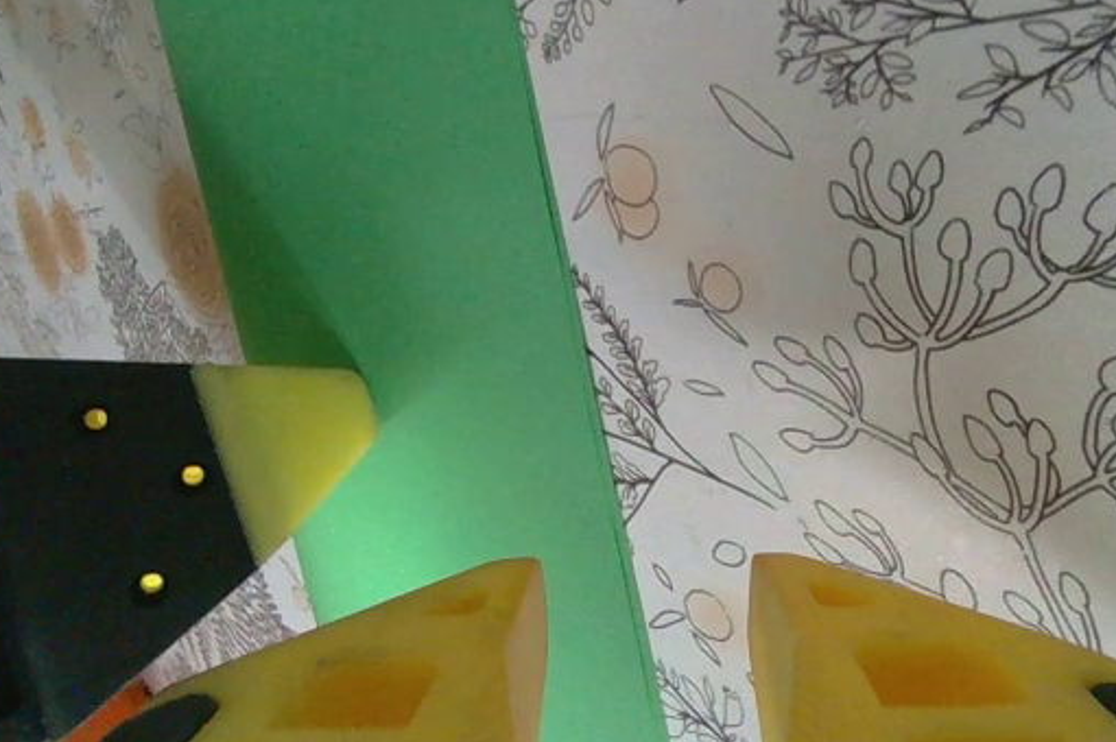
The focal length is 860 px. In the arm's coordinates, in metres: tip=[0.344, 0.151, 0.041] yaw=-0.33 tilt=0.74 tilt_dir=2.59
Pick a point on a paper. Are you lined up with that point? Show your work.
Paper: at (370, 142)
Spot straight below the gripper: (795, 485)
Gap right in the picture ≈ -0.090 m
Gap up in the picture ≈ 0.039 m
Picture right, in the arm's axes = (cos(yaw), sin(yaw)) = (cos(-0.33), sin(-0.33)) = (0.946, -0.324)
Picture up, in the arm's axes = (-sin(yaw), cos(yaw)) = (0.324, 0.946)
Move = gap right * picture right + gap up * picture up = -0.090 * (0.946, -0.324) + 0.039 * (0.324, 0.946) = (-0.073, 0.066) m
Goal = tip + move = (0.344, 0.151) + (-0.073, 0.066) = (0.271, 0.217) m
Distance to move = sqrt((-0.073)^2 + 0.066^2) = 0.098 m
Lined up (within 0.02 m)? 0.098 >= 0.02, so no
